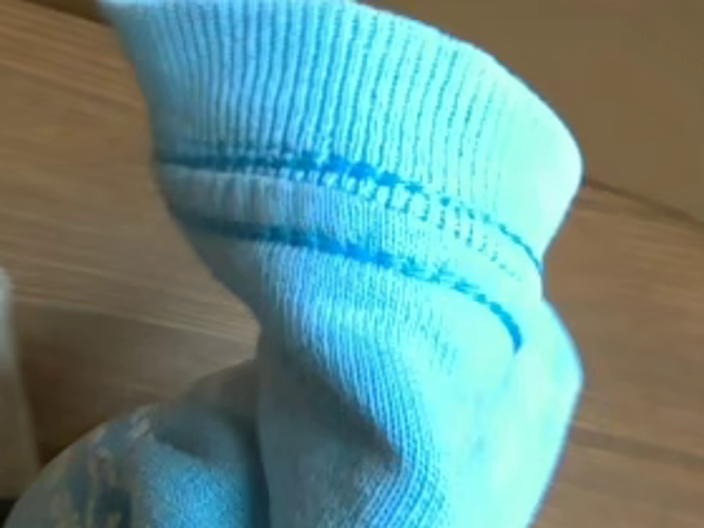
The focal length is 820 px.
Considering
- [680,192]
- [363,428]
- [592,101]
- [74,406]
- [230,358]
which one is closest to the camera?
[363,428]

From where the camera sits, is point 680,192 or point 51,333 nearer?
point 51,333

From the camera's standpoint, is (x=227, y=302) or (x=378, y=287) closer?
(x=378, y=287)

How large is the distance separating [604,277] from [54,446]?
34.8 centimetres

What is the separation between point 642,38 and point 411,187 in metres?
0.371

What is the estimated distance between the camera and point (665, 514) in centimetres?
49.0

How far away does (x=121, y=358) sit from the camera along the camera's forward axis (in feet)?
1.339

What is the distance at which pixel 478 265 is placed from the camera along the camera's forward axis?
0.297 ft

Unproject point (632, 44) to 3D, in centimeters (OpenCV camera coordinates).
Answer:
(14.0, -11.0, 42.1)

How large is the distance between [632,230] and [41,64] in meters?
0.385

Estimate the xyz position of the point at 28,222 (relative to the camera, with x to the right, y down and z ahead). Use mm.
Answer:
(-168, -21, 414)

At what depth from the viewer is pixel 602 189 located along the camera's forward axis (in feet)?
1.815

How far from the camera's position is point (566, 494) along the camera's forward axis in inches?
18.56

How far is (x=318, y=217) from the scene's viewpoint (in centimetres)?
8.6

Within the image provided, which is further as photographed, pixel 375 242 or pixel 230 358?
pixel 230 358

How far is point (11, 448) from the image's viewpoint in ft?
1.036

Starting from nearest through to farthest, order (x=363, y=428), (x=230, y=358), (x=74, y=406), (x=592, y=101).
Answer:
1. (x=363, y=428)
2. (x=74, y=406)
3. (x=230, y=358)
4. (x=592, y=101)

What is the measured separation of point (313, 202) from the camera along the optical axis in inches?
3.37

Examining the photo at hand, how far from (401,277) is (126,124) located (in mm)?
397

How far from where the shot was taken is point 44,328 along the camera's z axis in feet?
1.309

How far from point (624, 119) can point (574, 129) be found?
1.17 inches

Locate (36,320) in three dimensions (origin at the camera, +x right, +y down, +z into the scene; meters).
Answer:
(-0.158, 0.028, 0.399)
